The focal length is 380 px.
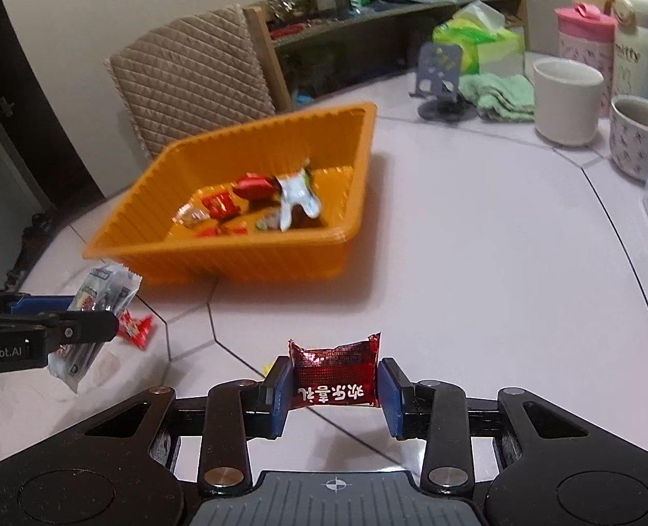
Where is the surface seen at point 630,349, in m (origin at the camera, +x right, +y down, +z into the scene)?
(0.212, 0.058, 0.197)

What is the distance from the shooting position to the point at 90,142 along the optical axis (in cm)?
120.2

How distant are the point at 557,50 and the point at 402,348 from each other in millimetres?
1284

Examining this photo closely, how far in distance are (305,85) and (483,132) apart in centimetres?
99.4

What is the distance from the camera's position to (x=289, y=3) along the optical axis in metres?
0.960

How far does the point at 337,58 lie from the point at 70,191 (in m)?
2.522

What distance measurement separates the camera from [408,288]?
289 millimetres

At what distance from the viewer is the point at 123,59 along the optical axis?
900mm

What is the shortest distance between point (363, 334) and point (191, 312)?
0.161m

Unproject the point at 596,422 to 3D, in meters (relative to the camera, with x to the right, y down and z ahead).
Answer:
(0.167, 0.097, 0.175)

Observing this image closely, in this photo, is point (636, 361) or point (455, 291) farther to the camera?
point (455, 291)

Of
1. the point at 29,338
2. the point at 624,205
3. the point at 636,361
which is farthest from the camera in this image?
the point at 624,205

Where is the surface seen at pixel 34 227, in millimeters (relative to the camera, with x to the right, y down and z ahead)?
(-2251, -292, 2336)

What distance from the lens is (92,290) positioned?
0.710ft

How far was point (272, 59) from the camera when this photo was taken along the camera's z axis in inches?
35.55

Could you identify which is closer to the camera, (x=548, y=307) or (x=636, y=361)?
(x=636, y=361)

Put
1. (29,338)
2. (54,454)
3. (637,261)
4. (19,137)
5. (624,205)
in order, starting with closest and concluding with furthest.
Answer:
1. (54,454)
2. (29,338)
3. (637,261)
4. (624,205)
5. (19,137)

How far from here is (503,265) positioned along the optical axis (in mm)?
280

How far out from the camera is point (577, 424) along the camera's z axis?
6.4 centimetres

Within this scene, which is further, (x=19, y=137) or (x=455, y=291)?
(x=19, y=137)

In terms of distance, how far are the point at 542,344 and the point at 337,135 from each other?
0.979ft

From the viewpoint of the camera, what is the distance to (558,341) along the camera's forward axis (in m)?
0.222

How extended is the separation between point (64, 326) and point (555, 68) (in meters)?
0.523
